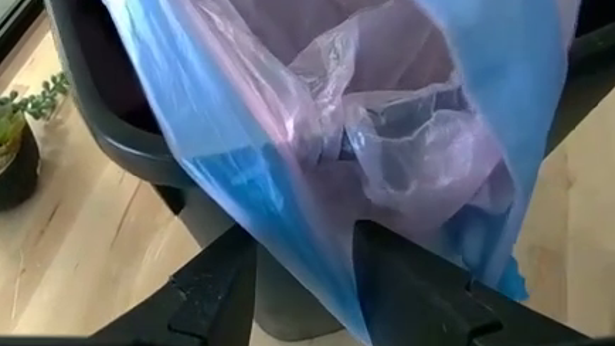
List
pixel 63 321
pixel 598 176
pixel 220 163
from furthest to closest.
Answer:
pixel 598 176 > pixel 63 321 > pixel 220 163

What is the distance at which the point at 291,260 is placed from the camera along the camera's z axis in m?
0.101

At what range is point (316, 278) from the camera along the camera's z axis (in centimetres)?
10.3

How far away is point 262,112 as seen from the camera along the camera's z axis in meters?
0.089

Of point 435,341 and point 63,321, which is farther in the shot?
point 63,321

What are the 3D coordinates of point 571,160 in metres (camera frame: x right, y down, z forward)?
(0.226, -0.011, 0.417)

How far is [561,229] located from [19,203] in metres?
0.462

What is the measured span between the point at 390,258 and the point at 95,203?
372 mm

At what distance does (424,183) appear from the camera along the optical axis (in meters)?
0.105

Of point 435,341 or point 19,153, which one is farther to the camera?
point 19,153

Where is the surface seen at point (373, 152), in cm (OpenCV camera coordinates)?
(1.4, -0.4, 10.0)

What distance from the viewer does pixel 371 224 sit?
0.339ft

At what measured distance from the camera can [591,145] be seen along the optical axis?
42.6 centimetres

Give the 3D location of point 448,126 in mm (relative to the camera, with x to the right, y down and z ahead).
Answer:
(30, -10, 103)

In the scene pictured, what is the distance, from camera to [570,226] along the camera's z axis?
387mm

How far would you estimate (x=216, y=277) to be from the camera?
0.074m

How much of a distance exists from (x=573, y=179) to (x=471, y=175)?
0.357 m

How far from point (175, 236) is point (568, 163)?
34.4 centimetres

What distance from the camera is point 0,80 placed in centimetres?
46.6

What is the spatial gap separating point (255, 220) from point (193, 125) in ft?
0.077

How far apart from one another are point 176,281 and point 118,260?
1.086 feet

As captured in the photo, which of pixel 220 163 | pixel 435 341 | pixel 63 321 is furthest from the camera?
pixel 63 321

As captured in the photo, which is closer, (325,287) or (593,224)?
(325,287)
